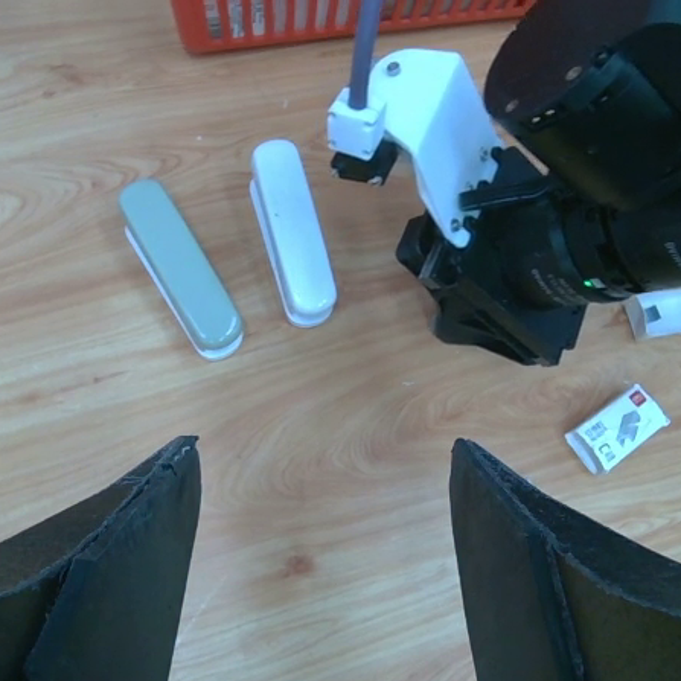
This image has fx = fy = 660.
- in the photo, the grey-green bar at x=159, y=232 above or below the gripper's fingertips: above
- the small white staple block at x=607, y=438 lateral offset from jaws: right: 0.166 m
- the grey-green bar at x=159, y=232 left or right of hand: left
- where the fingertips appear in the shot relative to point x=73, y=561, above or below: above
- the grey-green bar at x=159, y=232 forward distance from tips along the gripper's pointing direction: 0.207 m
